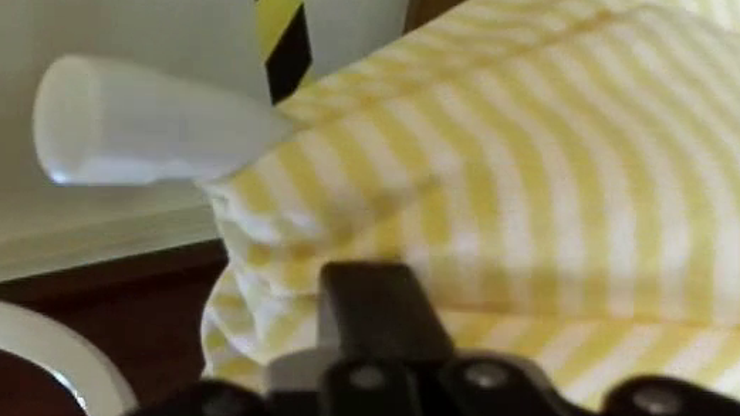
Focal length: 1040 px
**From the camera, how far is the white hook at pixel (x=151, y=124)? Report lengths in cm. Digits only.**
14.8

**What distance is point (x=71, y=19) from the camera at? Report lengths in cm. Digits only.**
157.1

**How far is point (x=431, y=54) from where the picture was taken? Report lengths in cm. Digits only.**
20.7

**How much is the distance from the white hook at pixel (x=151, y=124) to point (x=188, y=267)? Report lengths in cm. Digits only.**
164.4

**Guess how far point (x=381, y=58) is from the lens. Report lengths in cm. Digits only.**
20.8

